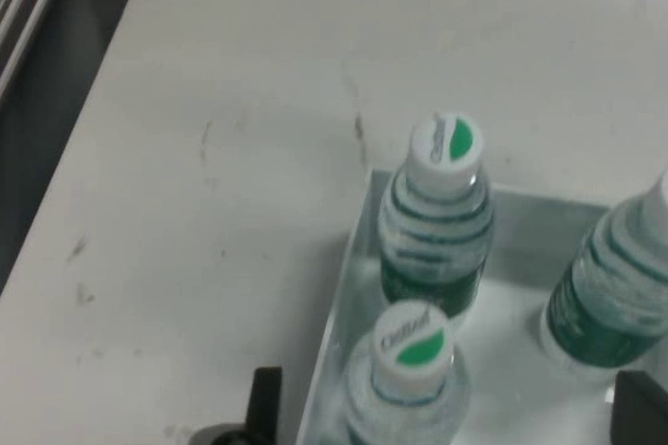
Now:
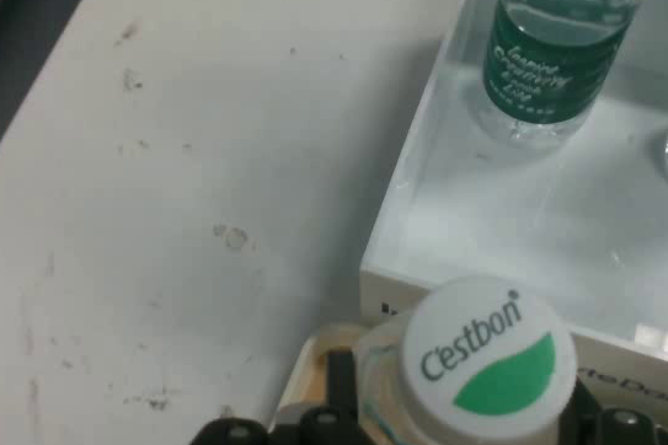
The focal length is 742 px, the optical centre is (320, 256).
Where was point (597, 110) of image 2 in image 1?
[481, 295]
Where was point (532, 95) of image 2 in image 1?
hidden
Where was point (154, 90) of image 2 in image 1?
[103, 301]
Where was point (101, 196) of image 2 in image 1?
[62, 407]
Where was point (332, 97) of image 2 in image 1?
[260, 295]
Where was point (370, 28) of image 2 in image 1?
[288, 228]
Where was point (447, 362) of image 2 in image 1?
moved
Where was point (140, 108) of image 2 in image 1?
[92, 320]
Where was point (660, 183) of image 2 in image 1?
[539, 356]
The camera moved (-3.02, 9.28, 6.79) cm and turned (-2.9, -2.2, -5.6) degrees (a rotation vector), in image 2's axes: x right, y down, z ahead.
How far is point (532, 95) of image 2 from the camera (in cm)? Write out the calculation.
In image 1: hidden, so can't triangulate
Depth ≈ 36.0 cm
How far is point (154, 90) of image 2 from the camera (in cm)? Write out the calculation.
In image 1: (103, 301)
Lens distortion: small
Corrected for the turn = (103, 301) rotated by (2.9, 2.2, 5.6) degrees = (132, 243)
Disparity in y = 243 − 90 = 153 px
Pixels from centre = 243 − 256 = -13 px
Depth = (focal length × move down − pixels from centre × move ahead) ÷ disparity = (742 × 9.28 − (-13) × 6.79) ÷ 153 = (6885.76 − (-88.27)) ÷ 153 = 6974.03 ÷ 153 = 45.6 cm
